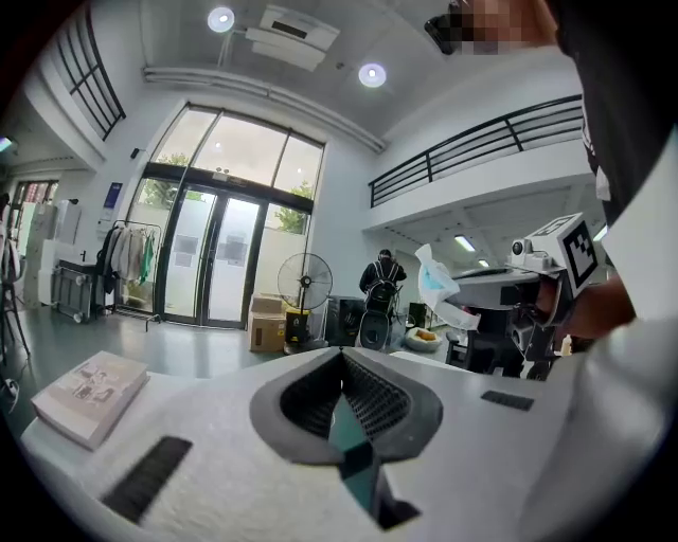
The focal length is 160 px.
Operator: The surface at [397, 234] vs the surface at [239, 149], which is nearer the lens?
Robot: The surface at [239, 149]
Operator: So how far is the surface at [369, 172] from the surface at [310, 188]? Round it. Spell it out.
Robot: Six feet
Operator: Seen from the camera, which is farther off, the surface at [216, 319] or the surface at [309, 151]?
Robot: The surface at [309, 151]
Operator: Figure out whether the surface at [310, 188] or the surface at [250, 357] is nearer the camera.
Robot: The surface at [250, 357]
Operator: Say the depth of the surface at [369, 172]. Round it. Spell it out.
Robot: Thirteen feet
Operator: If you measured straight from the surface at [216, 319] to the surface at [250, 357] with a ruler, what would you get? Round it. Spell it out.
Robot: Four feet
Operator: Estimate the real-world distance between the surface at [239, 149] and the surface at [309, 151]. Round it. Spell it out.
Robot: Six feet
